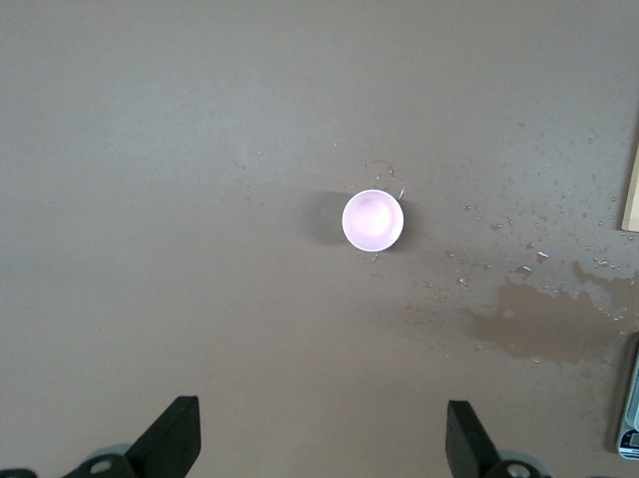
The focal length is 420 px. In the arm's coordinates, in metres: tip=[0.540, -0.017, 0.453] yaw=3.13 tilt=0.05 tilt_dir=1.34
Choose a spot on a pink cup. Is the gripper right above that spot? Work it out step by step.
Pink cup: at (372, 216)
Where the gripper would land: (347, 265)
Offset right in the image ≈ 0.037 m
Offset up in the image ≈ 0.072 m
Image right, in the arm's axes = (cos(yaw), sin(yaw)) = (cos(3.13), sin(3.13)) = (-1.000, 0.012)
Image up, in the arm's axes = (-sin(yaw), cos(yaw)) = (-0.012, -1.000)
Move = offset right × image right + offset up × image up = 0.037 × (-1.000, 0.012) + 0.072 × (-0.012, -1.000) = (-0.038, -0.072) m
Goal = tip + move = (0.540, -0.017) + (-0.038, -0.072) = (0.502, -0.089) m
Distance to move = √((-0.038)² + (-0.072)²) = 0.081 m
Lined up (within 0.02 m)? 0.081 ≥ 0.02, so no
